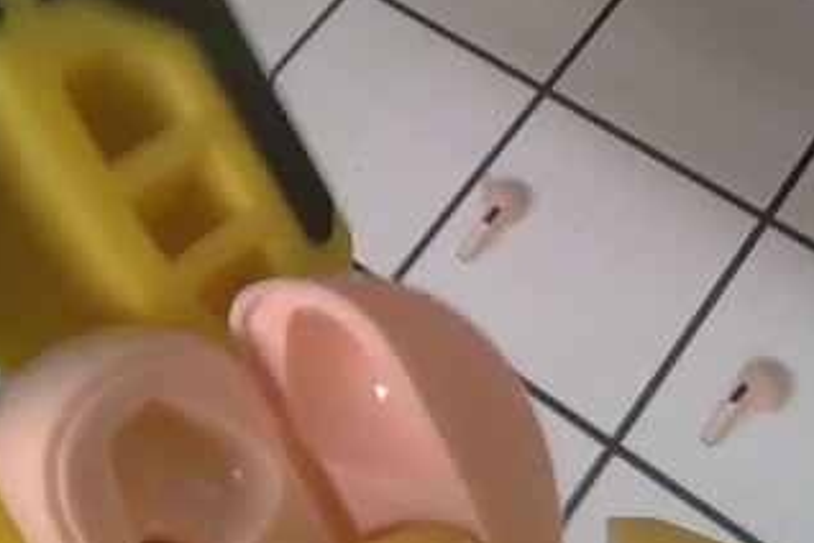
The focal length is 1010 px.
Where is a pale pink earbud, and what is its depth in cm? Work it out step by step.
Location: (764, 382)
Opposite edges: (707, 443), (783, 367)
Apparent size = sqrt((783 - 707)^2 + (443 - 367)^2) = 107 px
Physical size: about 3.8 cm
Distance = focal length * physical size / apparent size = 1010 * 3.8 / 107 = 35.9 cm
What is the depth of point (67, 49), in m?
0.090
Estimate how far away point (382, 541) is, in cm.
8.5
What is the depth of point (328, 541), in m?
0.092
